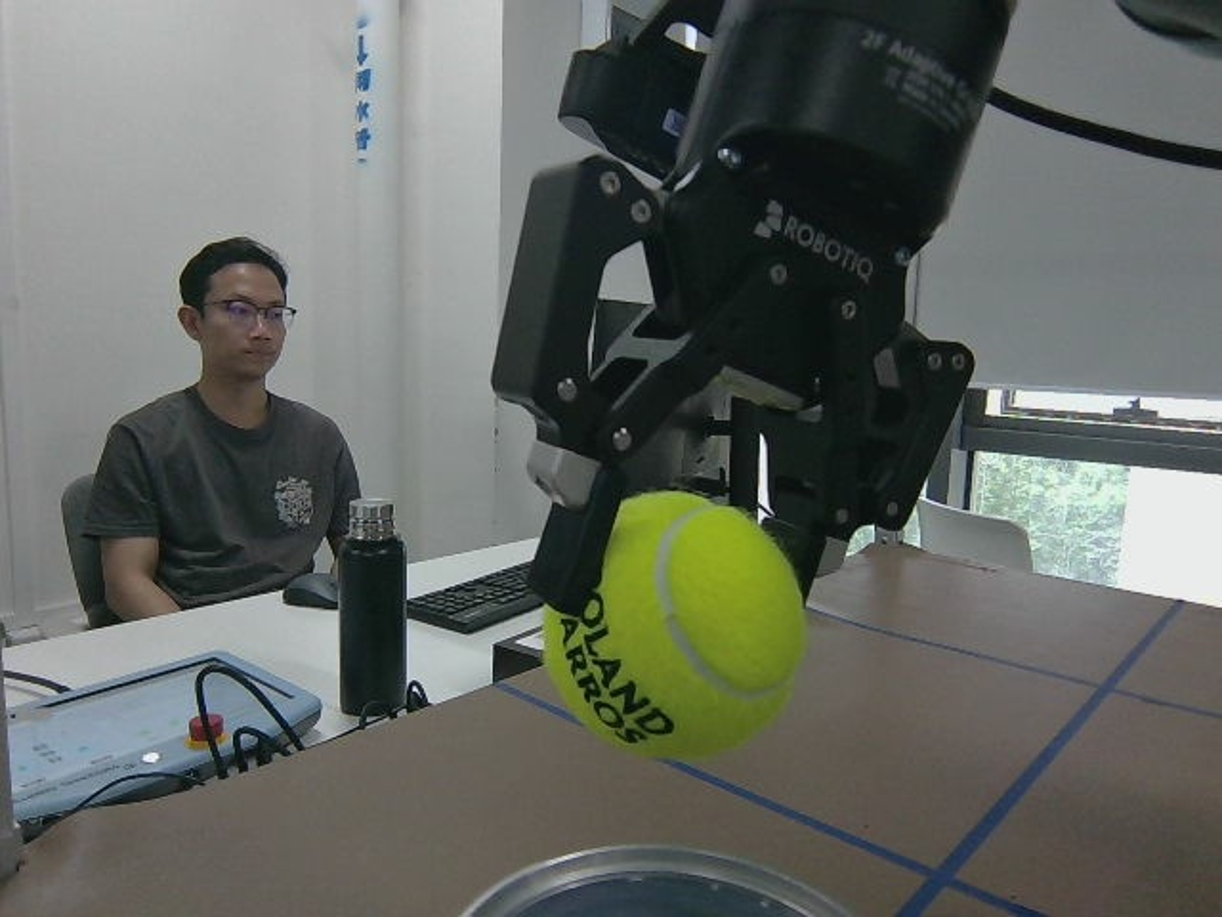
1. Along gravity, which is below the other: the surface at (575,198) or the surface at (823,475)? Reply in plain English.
The surface at (823,475) is lower.
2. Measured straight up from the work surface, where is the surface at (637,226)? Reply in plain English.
Its height is 334 mm.
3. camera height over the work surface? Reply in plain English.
It's 312 mm up.
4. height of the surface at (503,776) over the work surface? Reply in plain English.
It's 0 mm up.
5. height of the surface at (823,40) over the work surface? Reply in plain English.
Its height is 378 mm.
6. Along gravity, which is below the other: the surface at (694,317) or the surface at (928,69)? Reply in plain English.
It's the surface at (694,317).
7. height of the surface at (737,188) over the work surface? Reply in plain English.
It's 344 mm up.
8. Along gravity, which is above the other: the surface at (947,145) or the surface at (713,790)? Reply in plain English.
The surface at (947,145) is higher.
